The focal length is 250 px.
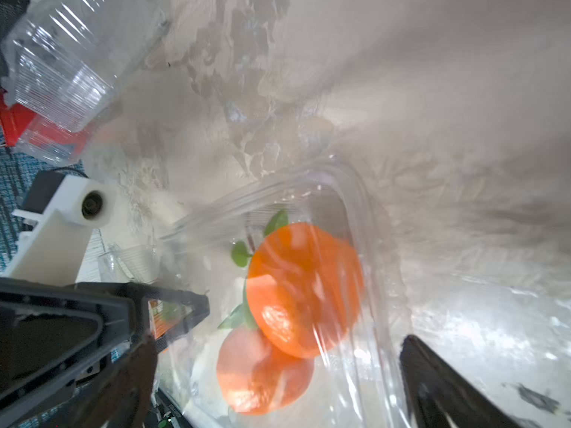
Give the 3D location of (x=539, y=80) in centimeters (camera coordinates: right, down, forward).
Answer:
(9.8, -4.8, 9.9)

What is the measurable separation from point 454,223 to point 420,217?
0.01 meters

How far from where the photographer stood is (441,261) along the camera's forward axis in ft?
0.45

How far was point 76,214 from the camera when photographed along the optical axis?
18.1 centimetres

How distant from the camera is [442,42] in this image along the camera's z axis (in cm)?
11.5

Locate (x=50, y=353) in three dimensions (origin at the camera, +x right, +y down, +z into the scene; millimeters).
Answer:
(-109, 60, 114)

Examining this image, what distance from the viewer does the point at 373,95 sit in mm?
140

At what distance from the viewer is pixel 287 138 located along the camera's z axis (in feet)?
0.60

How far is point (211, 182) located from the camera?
25.4 cm

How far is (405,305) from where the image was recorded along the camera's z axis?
0.15 meters

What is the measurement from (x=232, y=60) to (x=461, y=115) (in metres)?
0.16

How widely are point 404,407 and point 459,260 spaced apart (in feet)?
0.34

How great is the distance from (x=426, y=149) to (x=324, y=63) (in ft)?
0.25

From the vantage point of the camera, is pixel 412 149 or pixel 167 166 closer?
pixel 412 149

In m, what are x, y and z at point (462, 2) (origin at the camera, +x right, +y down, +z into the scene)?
(0.076, -0.084, 0.108)

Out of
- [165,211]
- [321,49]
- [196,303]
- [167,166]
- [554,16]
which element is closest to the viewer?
[554,16]

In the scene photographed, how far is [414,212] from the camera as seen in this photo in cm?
13.9

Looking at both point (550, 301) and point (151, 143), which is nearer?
point (550, 301)

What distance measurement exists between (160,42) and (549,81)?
0.30m

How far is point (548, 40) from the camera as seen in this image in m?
0.10

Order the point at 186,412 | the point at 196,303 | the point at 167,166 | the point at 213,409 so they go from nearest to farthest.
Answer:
the point at 196,303 → the point at 167,166 → the point at 213,409 → the point at 186,412

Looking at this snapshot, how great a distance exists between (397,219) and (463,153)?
0.04 meters
